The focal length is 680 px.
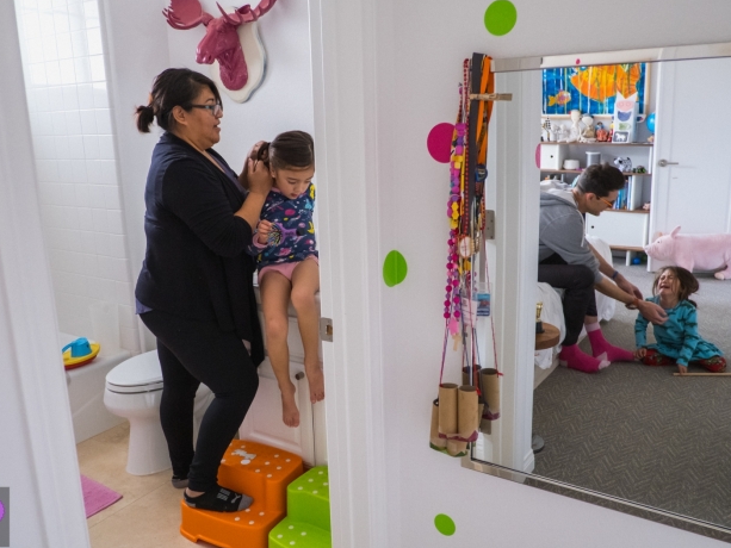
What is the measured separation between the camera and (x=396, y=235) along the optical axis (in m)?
1.50

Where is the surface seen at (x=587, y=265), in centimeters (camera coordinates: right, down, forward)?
(43, -2, 133)

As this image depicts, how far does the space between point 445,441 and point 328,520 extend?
33.4 inches

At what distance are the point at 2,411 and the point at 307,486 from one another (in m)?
1.40

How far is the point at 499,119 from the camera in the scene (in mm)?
1313

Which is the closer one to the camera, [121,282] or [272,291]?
[272,291]

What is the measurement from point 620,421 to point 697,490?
172 millimetres

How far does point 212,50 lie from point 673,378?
214cm

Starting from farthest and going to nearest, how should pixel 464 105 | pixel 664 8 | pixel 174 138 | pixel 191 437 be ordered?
pixel 191 437, pixel 174 138, pixel 464 105, pixel 664 8

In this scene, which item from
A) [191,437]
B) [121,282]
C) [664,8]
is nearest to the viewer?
[664,8]

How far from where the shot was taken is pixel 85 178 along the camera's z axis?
10.4 feet

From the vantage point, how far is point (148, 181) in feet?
6.62

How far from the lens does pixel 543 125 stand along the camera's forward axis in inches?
50.0

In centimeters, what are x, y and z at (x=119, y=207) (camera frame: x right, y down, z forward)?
(-112, -30, 307)

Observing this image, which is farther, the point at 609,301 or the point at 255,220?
the point at 255,220

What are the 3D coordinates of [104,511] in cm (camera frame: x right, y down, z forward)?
(-96, 87, 247)

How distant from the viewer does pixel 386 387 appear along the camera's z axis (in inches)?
62.4

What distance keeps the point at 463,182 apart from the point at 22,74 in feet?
2.63

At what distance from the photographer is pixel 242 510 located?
2251 mm

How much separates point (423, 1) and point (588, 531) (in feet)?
3.64

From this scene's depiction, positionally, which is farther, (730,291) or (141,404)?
(141,404)

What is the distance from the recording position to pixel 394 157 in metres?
1.45

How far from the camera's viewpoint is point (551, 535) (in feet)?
4.70
